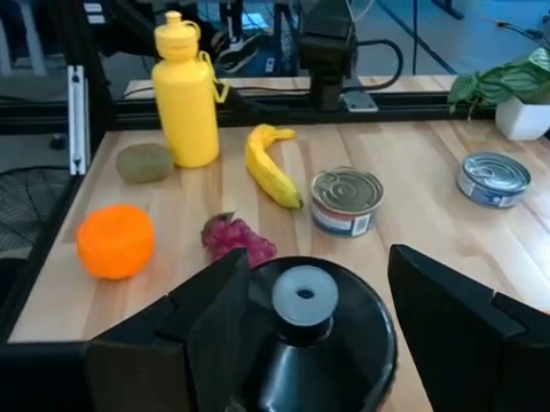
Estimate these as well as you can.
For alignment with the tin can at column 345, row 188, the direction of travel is right.
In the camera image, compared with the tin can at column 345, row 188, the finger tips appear lower.
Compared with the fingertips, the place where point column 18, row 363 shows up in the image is lower.
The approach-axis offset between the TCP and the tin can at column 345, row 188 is 32 centimeters.
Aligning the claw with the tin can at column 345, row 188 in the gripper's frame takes 5 centimeters right and 8 centimeters down.
